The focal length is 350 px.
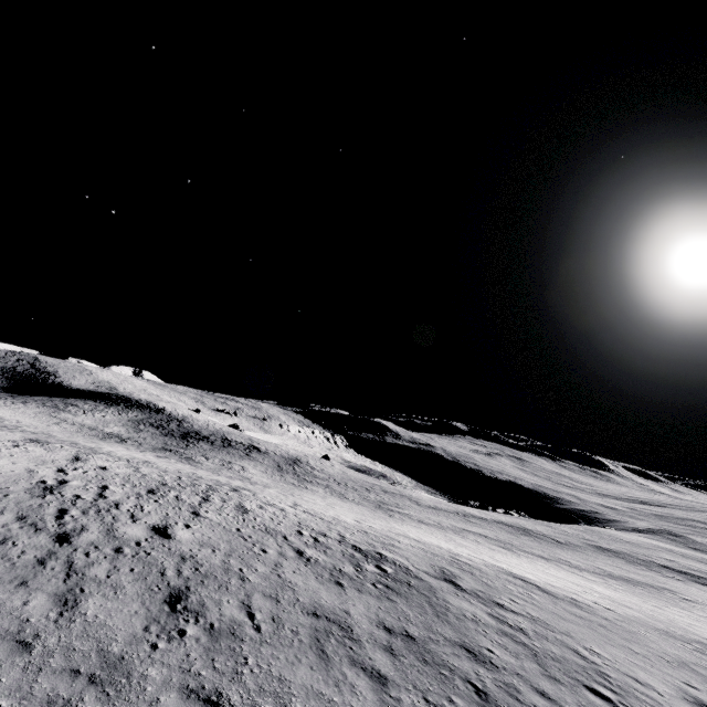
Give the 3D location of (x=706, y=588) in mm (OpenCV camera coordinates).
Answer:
(35850, 23844, 35906)

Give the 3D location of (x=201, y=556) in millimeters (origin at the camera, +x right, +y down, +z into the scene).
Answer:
(-5361, 7155, 12477)

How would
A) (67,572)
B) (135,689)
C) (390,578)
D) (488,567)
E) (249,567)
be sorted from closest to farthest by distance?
1. (135,689)
2. (67,572)
3. (249,567)
4. (390,578)
5. (488,567)

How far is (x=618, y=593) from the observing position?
24.3 m

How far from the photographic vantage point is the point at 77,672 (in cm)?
690

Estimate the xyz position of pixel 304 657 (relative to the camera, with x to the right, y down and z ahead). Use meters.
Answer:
(-1.20, 7.44, 8.64)

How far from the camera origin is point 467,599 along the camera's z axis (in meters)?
14.2

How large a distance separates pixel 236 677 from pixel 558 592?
1842 cm

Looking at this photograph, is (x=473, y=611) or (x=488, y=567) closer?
(x=473, y=611)

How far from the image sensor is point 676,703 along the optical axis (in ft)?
33.2

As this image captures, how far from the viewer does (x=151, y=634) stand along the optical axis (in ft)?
27.2

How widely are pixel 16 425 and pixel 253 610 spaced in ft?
161

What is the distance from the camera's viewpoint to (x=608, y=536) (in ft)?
186

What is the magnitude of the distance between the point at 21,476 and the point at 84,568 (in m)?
9.05

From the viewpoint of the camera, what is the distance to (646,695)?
33.4 feet

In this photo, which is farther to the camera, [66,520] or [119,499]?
[119,499]

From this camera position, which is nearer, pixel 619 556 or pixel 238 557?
pixel 238 557

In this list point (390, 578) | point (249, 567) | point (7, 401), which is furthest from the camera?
point (7, 401)

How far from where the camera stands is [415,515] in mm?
42656

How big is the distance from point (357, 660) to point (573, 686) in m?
6.27

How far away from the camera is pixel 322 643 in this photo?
30.5 ft

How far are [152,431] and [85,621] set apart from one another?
6724cm

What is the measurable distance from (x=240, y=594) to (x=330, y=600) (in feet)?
9.54
